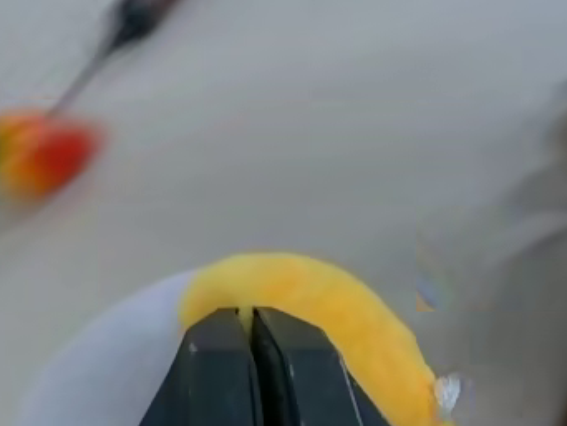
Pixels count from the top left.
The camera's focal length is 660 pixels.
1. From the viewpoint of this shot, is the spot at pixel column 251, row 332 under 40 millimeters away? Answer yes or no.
No
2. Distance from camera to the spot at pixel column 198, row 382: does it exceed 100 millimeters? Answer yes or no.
No
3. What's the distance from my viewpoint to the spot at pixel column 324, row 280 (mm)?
Maybe 116 millimeters.
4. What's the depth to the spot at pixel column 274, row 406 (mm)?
The spot at pixel column 274, row 406 sits about 71 millimeters away.
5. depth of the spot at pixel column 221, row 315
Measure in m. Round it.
Looks like 0.09 meters.
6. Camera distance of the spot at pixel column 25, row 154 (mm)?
Looks like 396 millimeters.
